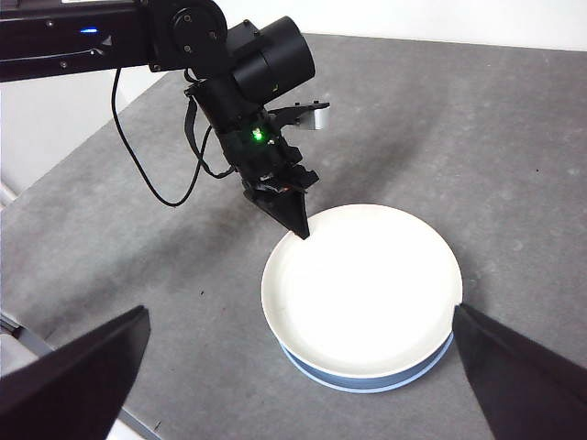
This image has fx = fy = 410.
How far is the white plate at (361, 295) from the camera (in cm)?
44.7
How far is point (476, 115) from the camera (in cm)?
63.1
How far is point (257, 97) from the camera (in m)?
0.39
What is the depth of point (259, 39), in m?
0.37
